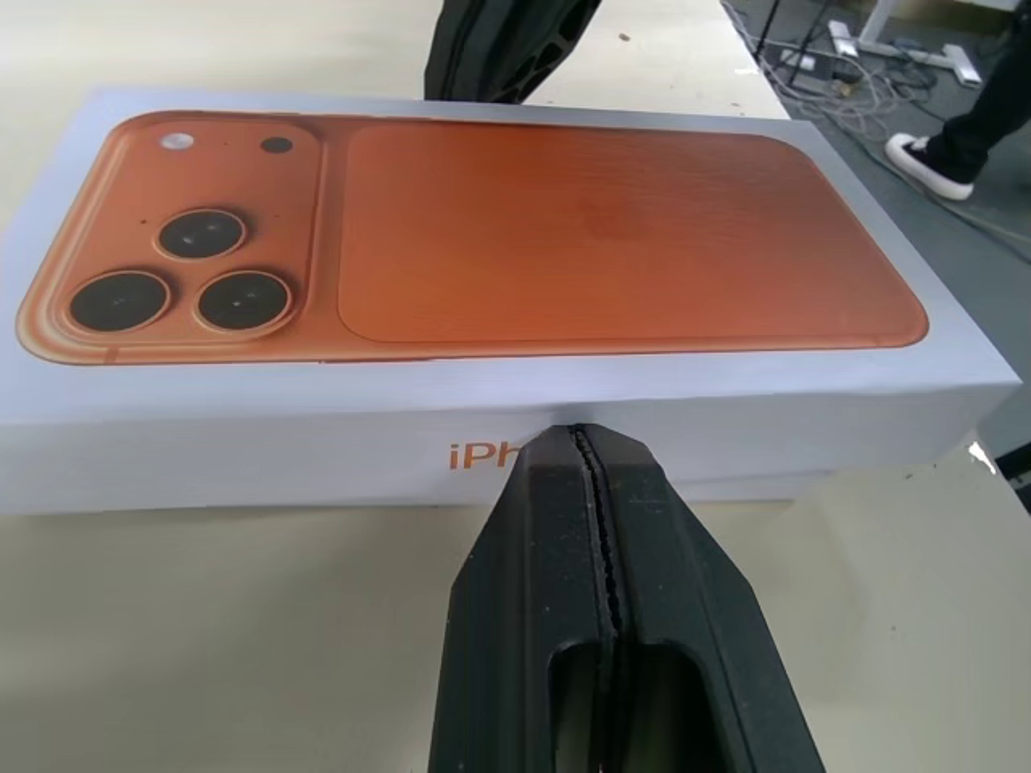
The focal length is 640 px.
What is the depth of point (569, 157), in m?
0.14
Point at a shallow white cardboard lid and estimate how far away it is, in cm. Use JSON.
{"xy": [954, 358], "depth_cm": 10.7}
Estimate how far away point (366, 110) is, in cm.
14.0
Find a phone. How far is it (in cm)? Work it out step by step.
Location: (227, 237)
Edges: (57, 239), (862, 228)
Span in the image = sqrt((862 - 57)^2 + (239 - 228)^2) = 805 px
True span: about 15.2 cm
Distance = focal length * true span / span in the image = 640 * 15.2 / 805 = 12.1 cm
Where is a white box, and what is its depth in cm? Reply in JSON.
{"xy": [743, 425], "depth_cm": 10.2}
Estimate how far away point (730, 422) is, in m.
0.10
